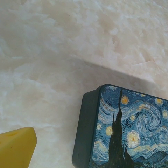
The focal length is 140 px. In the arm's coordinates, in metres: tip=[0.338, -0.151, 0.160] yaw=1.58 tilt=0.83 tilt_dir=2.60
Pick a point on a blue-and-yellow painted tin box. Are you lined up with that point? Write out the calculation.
Blue-and-yellow painted tin box: at (133, 136)
Spot straight below the gripper: (58, 124)
Error right in the image ≈ 0.087 m
Error up in the image ≈ -0.015 m
Image right, in the arm's axes = (cos(yaw), sin(yaw)) = (cos(1.58), sin(1.58)) = (-0.009, 1.000)
Image up, in the arm's axes = (-sin(yaw), cos(yaw)) = (-1.000, -0.009)
Move = error right × image right + error up × image up = 0.087 × (-0.009, 1.000) + (-0.015) × (-1.000, -0.009) = (0.014, 0.087) m
Goal = tip + move = (0.338, -0.151) + (0.014, 0.087) = (0.352, -0.064) m
Length of the move = √(0.014² + 0.087²) = 0.088 m
Lined up (within 0.02 m)? 0.088 ≥ 0.02, so no
